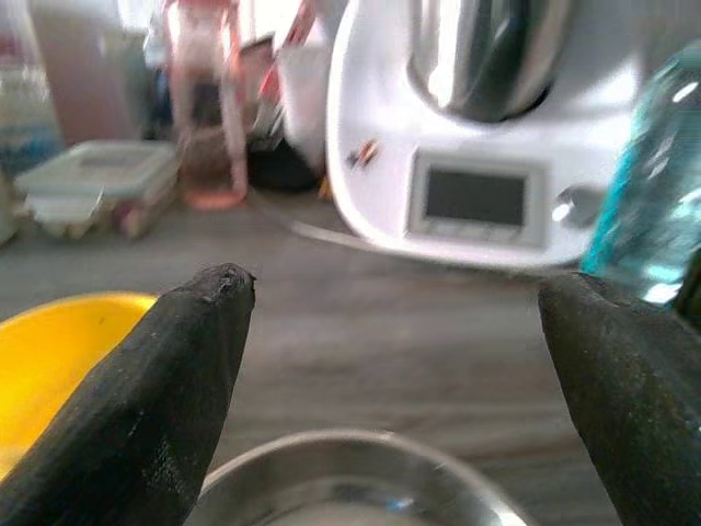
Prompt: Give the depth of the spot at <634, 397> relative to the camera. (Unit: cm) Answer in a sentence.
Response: The range from the camera to the spot at <634, 397> is 6.6 cm.

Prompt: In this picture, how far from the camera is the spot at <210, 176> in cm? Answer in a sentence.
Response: The picture puts the spot at <210, 176> at a depth of 52.0 cm.

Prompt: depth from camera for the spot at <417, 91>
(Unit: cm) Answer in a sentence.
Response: The depth of the spot at <417, 91> is 42.1 cm.

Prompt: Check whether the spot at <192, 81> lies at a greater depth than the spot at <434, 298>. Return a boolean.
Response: True

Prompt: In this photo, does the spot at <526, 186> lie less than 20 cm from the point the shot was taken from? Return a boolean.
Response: False

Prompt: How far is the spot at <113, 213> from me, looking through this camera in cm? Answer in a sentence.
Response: The spot at <113, 213> appears at a camera distance of 39.9 cm.

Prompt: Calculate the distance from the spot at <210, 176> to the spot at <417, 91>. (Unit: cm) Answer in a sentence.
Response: The actual distance between the spot at <210, 176> and the spot at <417, 91> is close to 25.8 cm.

